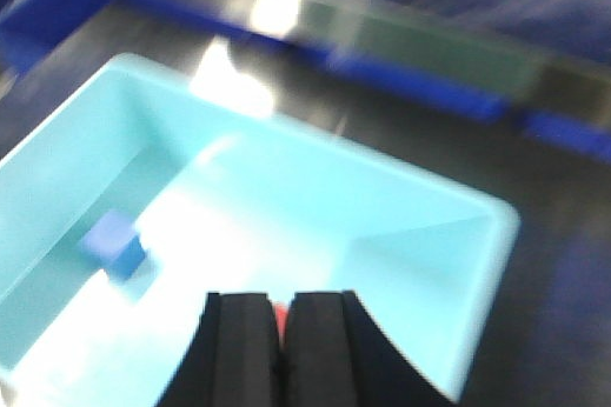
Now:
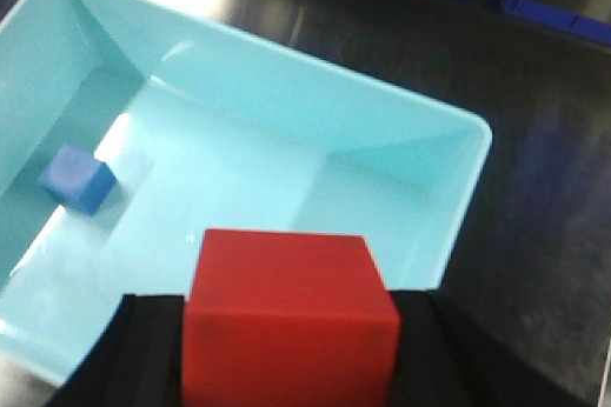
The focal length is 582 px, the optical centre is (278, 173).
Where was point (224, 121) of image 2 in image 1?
[257, 204]
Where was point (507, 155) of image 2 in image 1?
[534, 254]
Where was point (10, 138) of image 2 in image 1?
[59, 203]
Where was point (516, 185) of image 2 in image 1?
[543, 283]
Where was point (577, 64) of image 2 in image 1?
[602, 173]
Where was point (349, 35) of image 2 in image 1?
[380, 135]
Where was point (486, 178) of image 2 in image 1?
[513, 274]
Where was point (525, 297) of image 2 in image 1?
[555, 397]
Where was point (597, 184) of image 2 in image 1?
out of view
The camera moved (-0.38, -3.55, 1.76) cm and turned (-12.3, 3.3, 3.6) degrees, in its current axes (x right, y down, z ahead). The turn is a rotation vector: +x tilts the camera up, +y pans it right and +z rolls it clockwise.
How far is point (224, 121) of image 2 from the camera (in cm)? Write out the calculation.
Match in image 1: (257, 204)
Lens distortion: small
With the camera's turn undone = (257, 204) rotated by (12.3, -3.3, -3.6) degrees = (221, 80)
Disparity in y = 80 - 121 = -41 px
Pixels from centre = 80 - 173 = -93 px
Depth = (focal length × move down - pixels from centre × move ahead) / disparity = (582 × (-3.55) - (-93) × 1.76) / (-41) = (-2066.1 - (-163.68)) / (-41) = -1902.42 / (-41) = 46.4 cm
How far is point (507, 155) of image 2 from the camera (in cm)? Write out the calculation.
Match in image 1: (534, 254)
Lens distortion: small
With the camera's turn undone = (534, 254) rotated by (12.3, -3.3, -3.6) degrees = (495, 113)
Disparity in y = 113 - 155 = -42 px
Pixels from centre = 113 - 173 = -60 px
Depth = (focal length × move down - pixels from centre × move ahead) / disparity = (582 × (-3.55) - (-60) × 1.76) / (-42) = (-2066.1 - (-105.6)) / (-42) = -1960.5 / (-42) = 46.7 cm
